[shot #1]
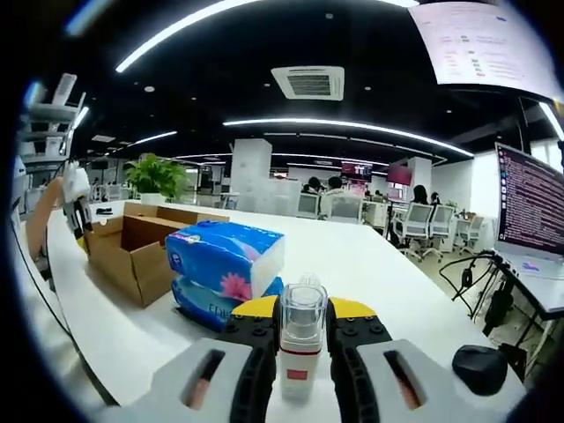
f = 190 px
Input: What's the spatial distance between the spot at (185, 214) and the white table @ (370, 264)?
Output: 56.0 cm
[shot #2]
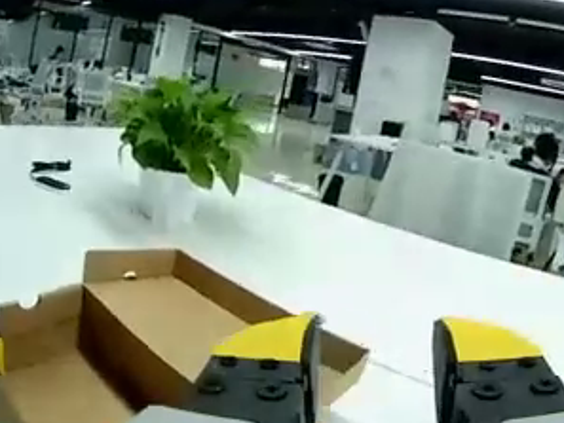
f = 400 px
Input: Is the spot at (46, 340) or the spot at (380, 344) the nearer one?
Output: the spot at (46, 340)
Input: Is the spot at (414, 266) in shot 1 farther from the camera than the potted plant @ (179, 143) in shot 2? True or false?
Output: false
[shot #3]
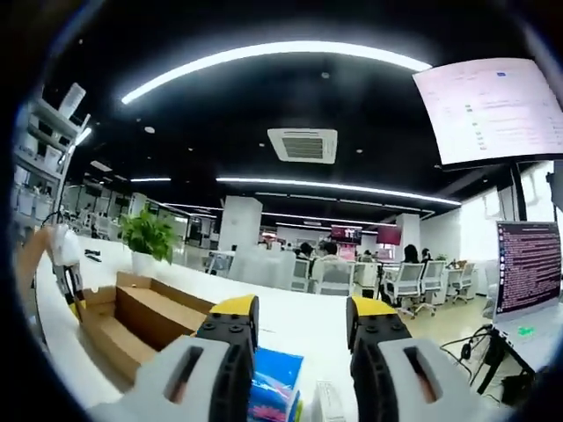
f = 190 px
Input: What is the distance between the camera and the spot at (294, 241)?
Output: 483.2 cm
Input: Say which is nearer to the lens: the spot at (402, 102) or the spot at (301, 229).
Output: the spot at (402, 102)
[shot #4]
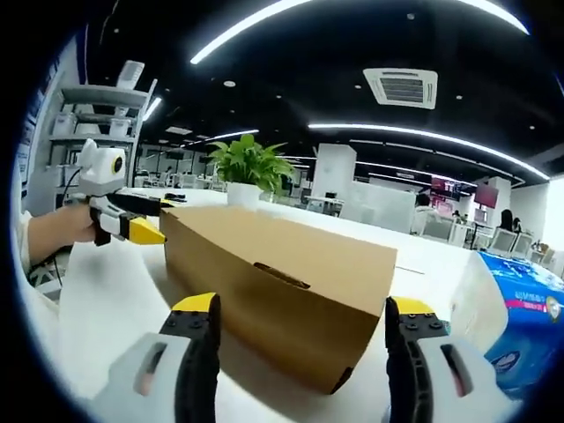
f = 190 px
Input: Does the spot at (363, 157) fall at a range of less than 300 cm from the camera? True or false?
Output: false
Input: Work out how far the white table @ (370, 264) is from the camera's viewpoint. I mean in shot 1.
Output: 47.5 cm
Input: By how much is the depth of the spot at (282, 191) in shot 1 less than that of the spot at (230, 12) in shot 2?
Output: 384.0 cm
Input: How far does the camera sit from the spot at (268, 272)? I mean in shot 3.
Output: 121.4 cm
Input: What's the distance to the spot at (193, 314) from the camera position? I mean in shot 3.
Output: 36.4 cm
